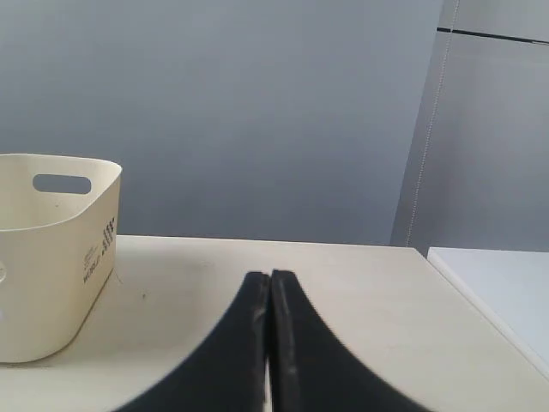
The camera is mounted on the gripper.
> In this picture, how far from the camera is pixel <225, 232>?
About 104.2 centimetres.
> In this picture, how far from the camera is pixel <249, 69>?
About 93.3 centimetres.
> In this picture, how far from the camera is pixel <407, 384>?
About 43.9 centimetres.
> In this picture, how far from the camera is pixel <520, 41>?
About 109.7 centimetres.
> In this picture, how far from the camera is pixel <469, 124>?
About 112.6 centimetres.
> In this picture, how far from the camera is pixel <436, 234>?
About 121.9 centimetres.
